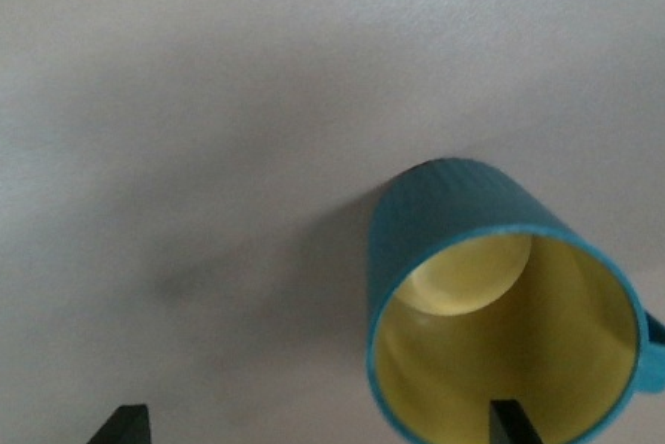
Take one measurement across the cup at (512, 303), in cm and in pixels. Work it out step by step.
True size ≈ 8.1 cm
Edges: (405, 437), (571, 231)
Size in pixels = √((571 - 405)² + (437 - 231)²) = 265 px
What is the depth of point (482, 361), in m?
0.23
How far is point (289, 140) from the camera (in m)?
0.24
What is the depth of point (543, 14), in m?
0.23
